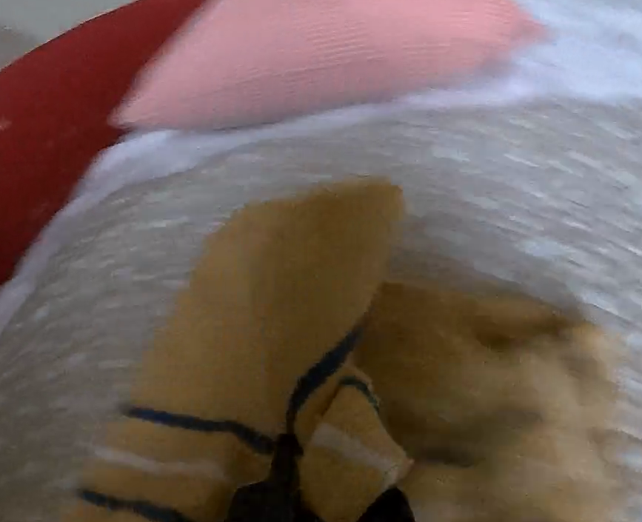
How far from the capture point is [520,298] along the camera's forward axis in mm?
229

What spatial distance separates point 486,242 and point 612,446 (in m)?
0.14

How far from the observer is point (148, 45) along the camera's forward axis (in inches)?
27.69

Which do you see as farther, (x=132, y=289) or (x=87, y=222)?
(x=87, y=222)

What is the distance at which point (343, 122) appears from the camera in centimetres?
42.7

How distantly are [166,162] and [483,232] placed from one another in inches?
14.29

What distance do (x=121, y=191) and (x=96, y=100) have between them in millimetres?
224

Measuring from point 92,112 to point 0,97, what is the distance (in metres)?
0.15

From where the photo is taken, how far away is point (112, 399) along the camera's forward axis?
27.3 cm

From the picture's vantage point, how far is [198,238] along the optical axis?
0.37 metres

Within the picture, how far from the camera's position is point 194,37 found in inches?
16.24

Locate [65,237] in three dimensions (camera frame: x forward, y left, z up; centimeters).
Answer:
(45.3, 28.4, 3.5)

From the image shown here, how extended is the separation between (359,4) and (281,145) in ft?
0.51

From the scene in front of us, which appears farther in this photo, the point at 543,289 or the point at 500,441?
the point at 543,289

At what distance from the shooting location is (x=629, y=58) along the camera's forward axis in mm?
400

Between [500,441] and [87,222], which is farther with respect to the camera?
[87,222]

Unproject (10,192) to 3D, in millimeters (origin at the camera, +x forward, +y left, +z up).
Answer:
(457, 373, 98)

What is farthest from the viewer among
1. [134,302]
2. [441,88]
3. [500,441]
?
[441,88]

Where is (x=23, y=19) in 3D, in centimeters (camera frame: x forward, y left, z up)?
(130.4, 112.2, 99.0)

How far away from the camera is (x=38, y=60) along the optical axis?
536 mm

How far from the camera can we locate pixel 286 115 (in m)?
0.47

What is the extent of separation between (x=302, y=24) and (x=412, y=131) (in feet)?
0.46

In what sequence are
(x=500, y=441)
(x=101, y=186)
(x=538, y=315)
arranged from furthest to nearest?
(x=101, y=186), (x=538, y=315), (x=500, y=441)
